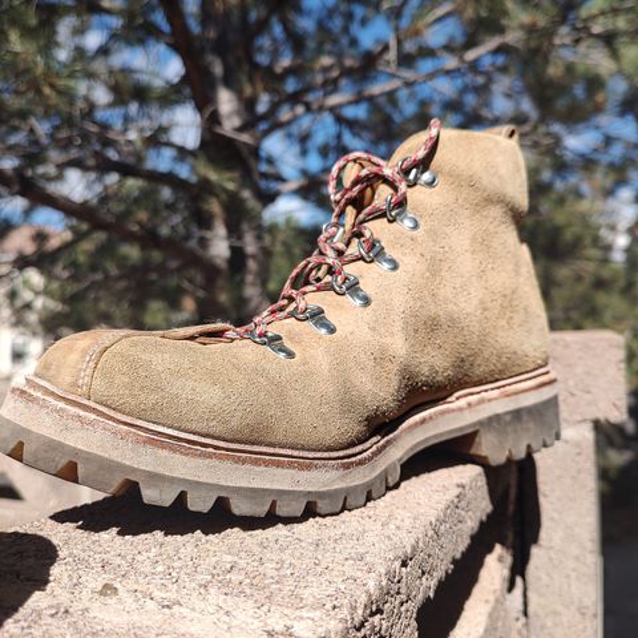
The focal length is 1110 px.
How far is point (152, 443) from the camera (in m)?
0.489
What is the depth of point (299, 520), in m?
0.530
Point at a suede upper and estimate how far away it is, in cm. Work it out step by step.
Pixel: (371, 347)
Endpoints: (68, 391), (527, 251)
Size in pixels = sqrt((527 - 68)^2 + (391 - 251)^2) = 480 px
Actual size ≈ 25.1 cm
Distance from the camera = focal length * actual size / size in pixels = 1110 * 25.1 / 480 = 58.0 cm
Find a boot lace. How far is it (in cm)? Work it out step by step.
Pixel: (342, 237)
Endpoints: (265, 343), (437, 120)
Size in pixels = sqrt((437 - 265)^2 + (343 - 120)^2) = 282 px
Actual size ≈ 15.5 cm
Distance from the camera = focal length * actual size / size in pixels = 1110 * 15.5 / 282 = 61.0 cm
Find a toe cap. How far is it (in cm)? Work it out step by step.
Pixel: (76, 359)
Endpoints: (45, 380), (126, 330)
Size in pixels = sqrt((126 - 45)^2 + (380 - 330)^2) = 95 px
Actual size ≈ 4.2 cm
Distance from the camera = focal length * actual size / size in pixels = 1110 * 4.2 / 95 = 49.1 cm
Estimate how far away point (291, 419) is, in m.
0.528
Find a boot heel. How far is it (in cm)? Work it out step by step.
Pixel: (511, 433)
Endpoints: (455, 452), (558, 418)
Size in pixels = sqrt((558 - 455)^2 + (452 - 418)^2) = 108 px
Actual size ≈ 6.4 cm
Distance from the camera = focal length * actual size / size in pixels = 1110 * 6.4 / 108 = 65.8 cm
